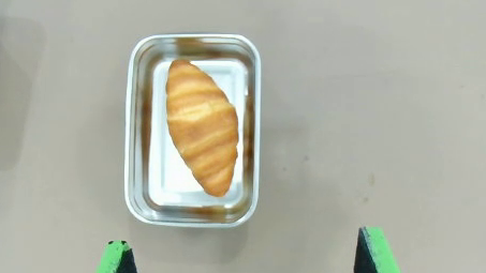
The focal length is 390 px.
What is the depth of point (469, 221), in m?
0.413
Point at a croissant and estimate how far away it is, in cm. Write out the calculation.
Pixel: (201, 114)
Endpoints: (202, 71), (202, 186)
Size in pixels = 186 - 71 = 115 px
Real size ≈ 11.8 cm
Distance from the camera = focal length × real size / size in pixels = 390 × 11.8 / 115 = 40.0 cm
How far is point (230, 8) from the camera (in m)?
0.418
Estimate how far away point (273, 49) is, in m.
0.417
